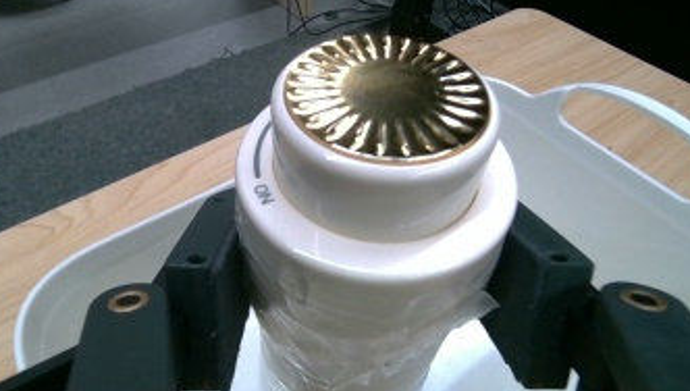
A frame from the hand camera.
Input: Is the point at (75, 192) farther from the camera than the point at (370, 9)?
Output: No
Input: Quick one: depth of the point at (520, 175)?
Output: 26.7 centimeters
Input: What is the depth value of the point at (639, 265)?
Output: 23.2 centimeters
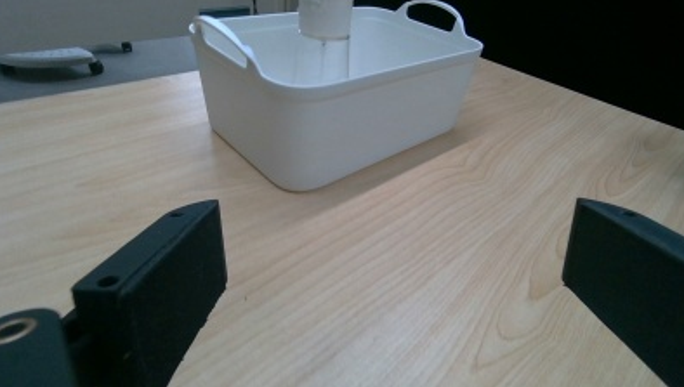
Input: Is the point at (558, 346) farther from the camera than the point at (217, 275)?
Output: Yes
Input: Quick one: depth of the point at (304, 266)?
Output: 25.3 centimeters
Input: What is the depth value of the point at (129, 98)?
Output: 42.0 centimeters
